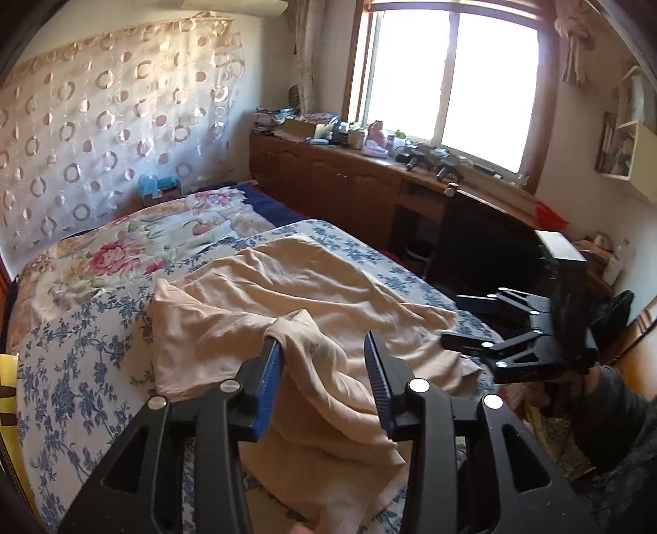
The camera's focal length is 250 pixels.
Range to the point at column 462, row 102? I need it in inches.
Roughly 47.1 inches from the viewpoint.
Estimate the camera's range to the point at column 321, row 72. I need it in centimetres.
I'd say 164.2 centimetres.
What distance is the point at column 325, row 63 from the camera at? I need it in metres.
It's roughly 1.572 metres from the lens.
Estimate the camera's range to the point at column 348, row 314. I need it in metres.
Roughly 0.305 metres from the viewpoint.
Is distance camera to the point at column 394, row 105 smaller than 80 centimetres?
No.
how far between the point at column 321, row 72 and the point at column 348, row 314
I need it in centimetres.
My estimate is 221.0 centimetres.
